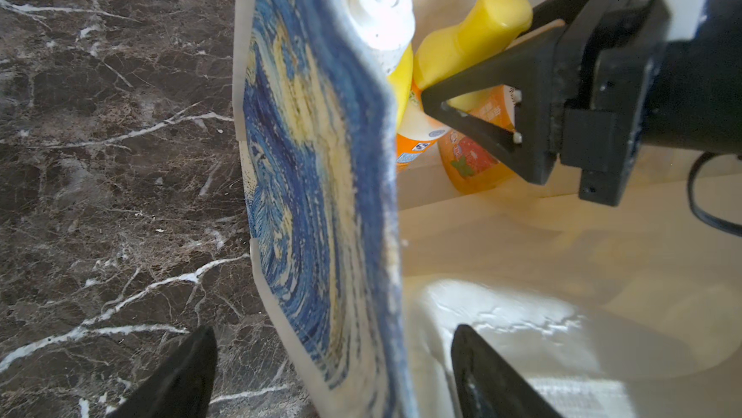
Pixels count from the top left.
What is the two-direction offset between the gripper axis and the big yellow bottle at pixel <453, 47> (m)? Count right and down as positive.
Answer: (0.069, -0.077)
